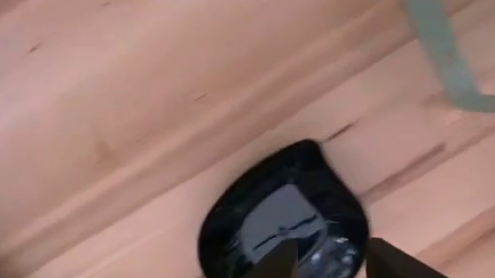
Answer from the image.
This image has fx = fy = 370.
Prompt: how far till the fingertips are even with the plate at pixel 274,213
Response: 7.5cm

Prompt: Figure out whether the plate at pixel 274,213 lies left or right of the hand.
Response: left

